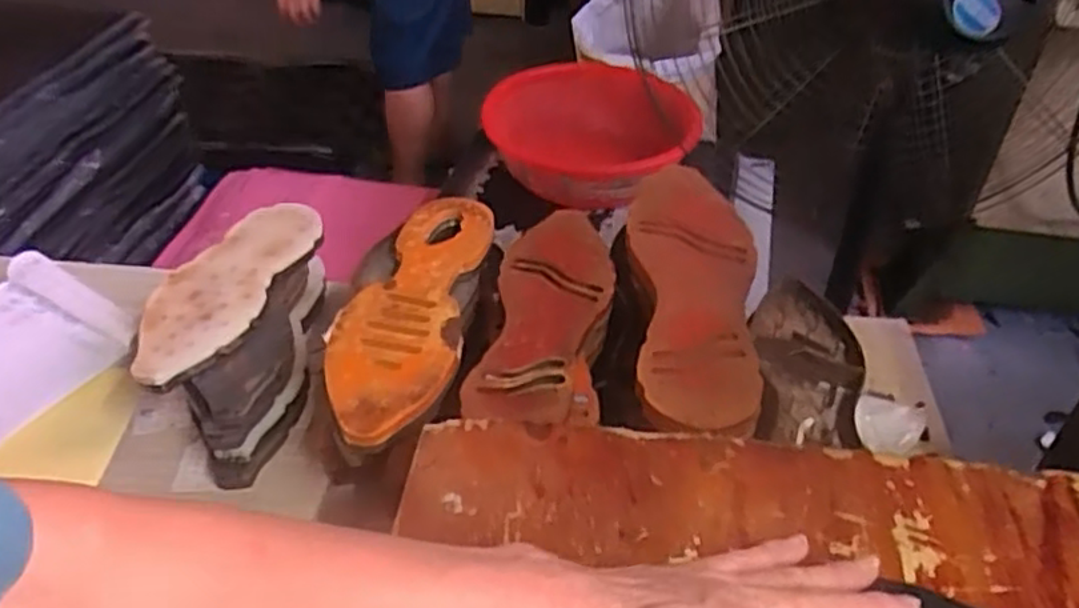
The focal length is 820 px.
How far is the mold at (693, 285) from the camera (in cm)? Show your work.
Edges: (686, 167), (700, 432)
Actual span ~ 22.5 cm
Apparent span = sqrt((700 - 686)**2 + (432 - 167)**2) = 265 px
Depth = focal length * actual span / apparent span = 820 * 22.5 / 265 = 69.6 cm
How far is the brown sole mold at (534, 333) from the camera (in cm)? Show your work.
Edges: (559, 210), (532, 425)
Actual span ~ 18.0 cm
Apparent span = sqrt((559 - 532)**2 + (425 - 210)**2) = 217 px
Depth = focal length * actual span / apparent span = 820 * 18.0 / 217 = 68.0 cm
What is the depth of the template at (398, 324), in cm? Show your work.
Edges: (473, 198), (347, 446)
Actual span ~ 23.0 cm
Apparent span = sqrt((473 - 347)**2 + (446 - 198)**2) = 278 px
Depth = focal length * actual span / apparent span = 820 * 23.0 / 278 = 67.8 cm
